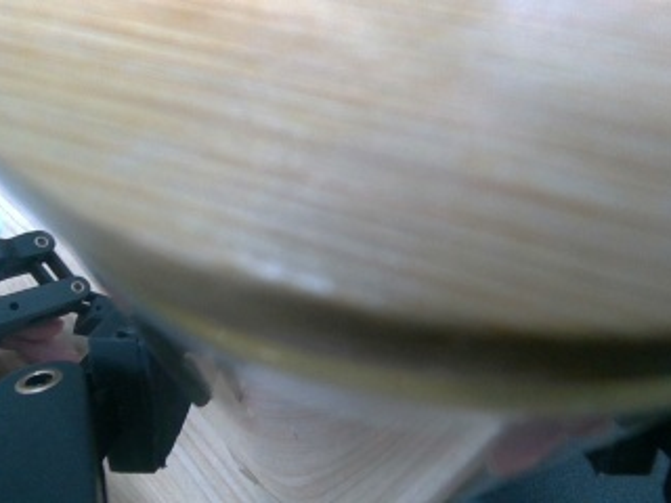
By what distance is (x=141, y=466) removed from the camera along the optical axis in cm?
7.0

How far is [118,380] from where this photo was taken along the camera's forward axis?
69 millimetres

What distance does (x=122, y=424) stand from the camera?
6.9 cm

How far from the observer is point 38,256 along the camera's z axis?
0.560ft

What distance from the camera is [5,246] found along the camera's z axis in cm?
16.0

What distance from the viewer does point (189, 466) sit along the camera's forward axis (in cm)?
18.2

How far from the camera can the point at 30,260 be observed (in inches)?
6.68
